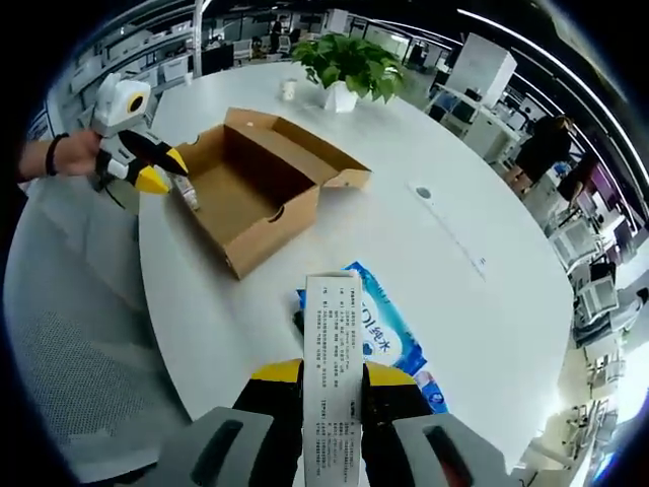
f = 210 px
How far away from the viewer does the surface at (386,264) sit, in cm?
The range from the camera to the surface at (386,264) is 34.6cm.

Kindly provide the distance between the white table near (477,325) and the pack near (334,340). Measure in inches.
The actual distance between the white table near (477,325) and the pack near (334,340) is close to 14.1in.

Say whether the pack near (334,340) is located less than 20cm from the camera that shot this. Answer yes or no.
Yes.

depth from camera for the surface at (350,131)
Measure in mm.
The z-distance from the camera to the surface at (350,131) is 548mm.

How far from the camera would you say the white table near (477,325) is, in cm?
From the viewpoint of this photo, the white table near (477,325) is 32.0cm away.

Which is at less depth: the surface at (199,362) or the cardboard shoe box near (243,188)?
Of the surface at (199,362) and the cardboard shoe box near (243,188), the lower depth value goes to the surface at (199,362).

